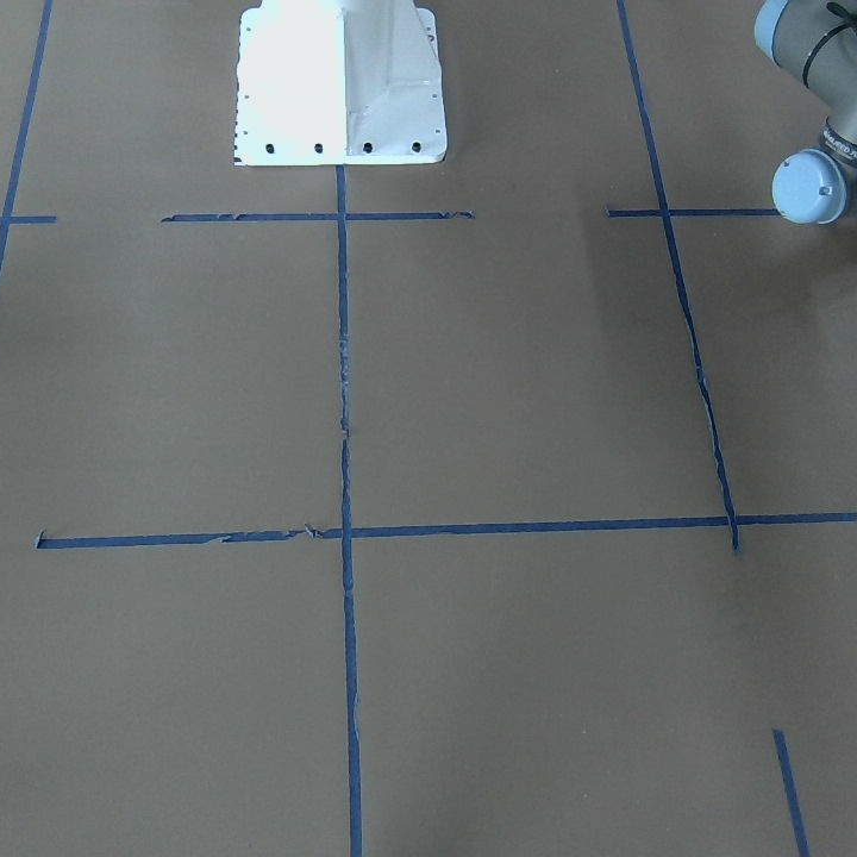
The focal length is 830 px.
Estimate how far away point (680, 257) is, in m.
1.001
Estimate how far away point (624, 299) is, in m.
0.968
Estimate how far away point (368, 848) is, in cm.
72.1
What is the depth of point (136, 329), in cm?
92.1
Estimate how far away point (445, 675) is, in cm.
78.4
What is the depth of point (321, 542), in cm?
83.7
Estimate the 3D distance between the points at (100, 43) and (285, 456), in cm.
64.9
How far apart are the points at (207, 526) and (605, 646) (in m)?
0.410
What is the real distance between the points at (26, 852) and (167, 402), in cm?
43.6
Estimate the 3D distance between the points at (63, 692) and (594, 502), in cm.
54.7
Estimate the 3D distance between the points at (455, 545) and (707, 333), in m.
0.397
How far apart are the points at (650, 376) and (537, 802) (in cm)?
46.4
